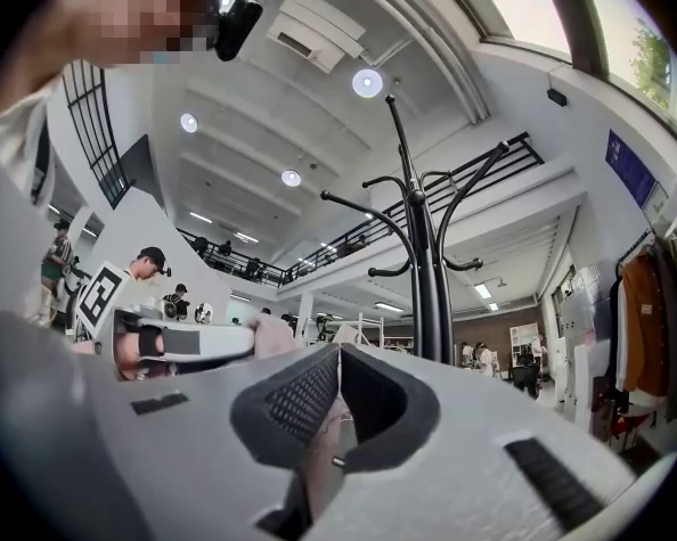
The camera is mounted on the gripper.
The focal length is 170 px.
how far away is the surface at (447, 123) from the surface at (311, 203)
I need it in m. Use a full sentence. A string stretched from the surface at (311, 203) to the surface at (447, 123) would measure 4.958m.
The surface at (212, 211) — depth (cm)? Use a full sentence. From the lens, the surface at (212, 211) is about 647.2cm away.
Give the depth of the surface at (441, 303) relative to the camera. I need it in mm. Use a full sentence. The depth of the surface at (441, 303) is 225mm.
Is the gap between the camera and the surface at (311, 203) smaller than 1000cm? yes
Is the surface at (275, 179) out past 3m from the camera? yes
